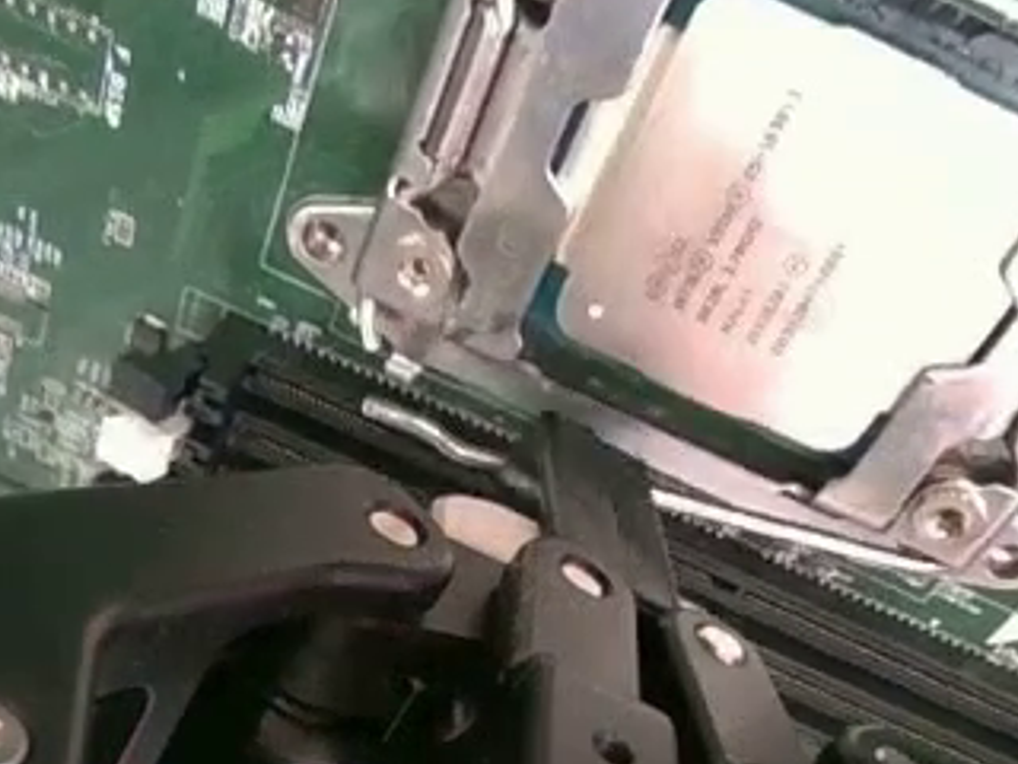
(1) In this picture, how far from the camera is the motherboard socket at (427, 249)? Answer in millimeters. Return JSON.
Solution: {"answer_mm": 145}
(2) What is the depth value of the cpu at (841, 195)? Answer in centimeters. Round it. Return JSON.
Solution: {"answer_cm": 13}
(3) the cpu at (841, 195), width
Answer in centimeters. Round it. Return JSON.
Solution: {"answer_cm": 4}
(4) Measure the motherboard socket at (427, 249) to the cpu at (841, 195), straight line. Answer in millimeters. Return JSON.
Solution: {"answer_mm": 46}
